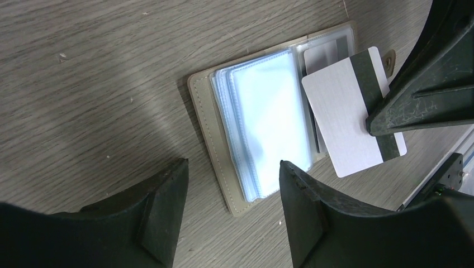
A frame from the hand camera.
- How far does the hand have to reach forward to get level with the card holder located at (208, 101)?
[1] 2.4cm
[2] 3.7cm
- 1
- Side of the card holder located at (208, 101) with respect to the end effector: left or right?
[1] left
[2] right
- 1
